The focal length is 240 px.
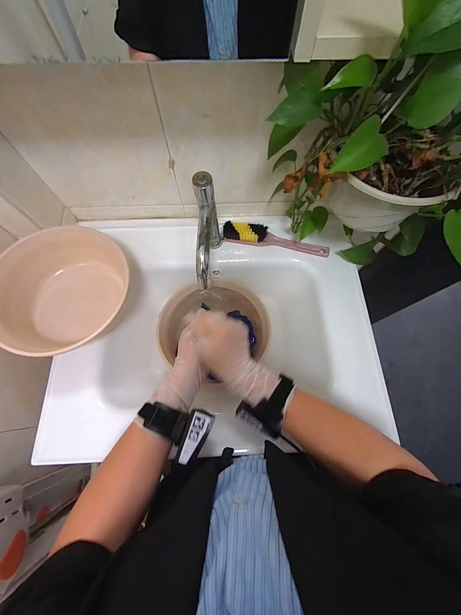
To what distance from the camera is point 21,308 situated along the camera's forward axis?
17.13 inches

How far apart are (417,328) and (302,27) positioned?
180.1cm

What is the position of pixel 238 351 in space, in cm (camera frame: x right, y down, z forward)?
(1.2, 6.4, 34.6)

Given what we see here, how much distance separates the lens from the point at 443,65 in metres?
0.20

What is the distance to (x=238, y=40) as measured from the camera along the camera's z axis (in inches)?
18.93

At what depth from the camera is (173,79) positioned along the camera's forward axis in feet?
1.02

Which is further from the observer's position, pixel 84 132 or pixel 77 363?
pixel 77 363

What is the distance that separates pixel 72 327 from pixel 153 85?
0.41 metres

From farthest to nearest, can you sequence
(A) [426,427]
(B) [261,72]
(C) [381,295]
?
(A) [426,427], (C) [381,295], (B) [261,72]

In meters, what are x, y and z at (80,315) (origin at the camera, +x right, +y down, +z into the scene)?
(-0.296, 0.016, 0.474)

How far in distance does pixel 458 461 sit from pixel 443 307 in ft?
2.96

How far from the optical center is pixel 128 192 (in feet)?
1.55

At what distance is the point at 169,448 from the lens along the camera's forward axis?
319 millimetres

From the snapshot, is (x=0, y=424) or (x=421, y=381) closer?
(x=0, y=424)

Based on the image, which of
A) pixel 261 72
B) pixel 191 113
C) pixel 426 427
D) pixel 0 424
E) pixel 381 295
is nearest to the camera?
pixel 261 72

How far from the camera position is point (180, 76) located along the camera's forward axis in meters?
0.31

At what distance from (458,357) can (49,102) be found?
2.05 metres

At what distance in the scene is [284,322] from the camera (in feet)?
1.87

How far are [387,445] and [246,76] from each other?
0.48 m

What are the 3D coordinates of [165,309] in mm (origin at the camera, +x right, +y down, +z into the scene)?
(-140, 5, 517)

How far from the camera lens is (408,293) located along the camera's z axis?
1029mm

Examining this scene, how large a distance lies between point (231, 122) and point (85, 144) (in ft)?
0.76

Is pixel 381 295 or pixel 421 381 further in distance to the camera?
pixel 421 381
